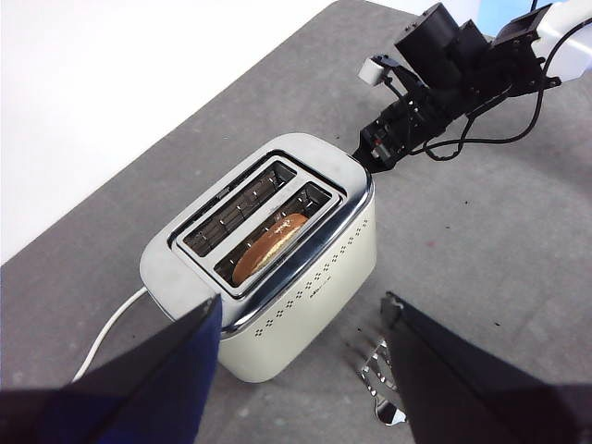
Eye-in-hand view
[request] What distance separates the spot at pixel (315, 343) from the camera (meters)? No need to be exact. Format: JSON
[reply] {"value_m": 0.54}
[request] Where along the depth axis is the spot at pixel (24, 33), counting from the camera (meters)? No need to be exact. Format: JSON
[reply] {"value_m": 0.57}
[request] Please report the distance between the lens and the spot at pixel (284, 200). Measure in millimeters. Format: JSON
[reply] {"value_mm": 446}
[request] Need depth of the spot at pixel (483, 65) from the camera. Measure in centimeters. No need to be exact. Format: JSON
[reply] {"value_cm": 46}
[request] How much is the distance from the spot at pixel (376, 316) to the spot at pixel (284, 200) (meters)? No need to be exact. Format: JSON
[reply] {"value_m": 0.21}
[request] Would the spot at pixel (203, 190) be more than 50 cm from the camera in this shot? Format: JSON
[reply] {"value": true}
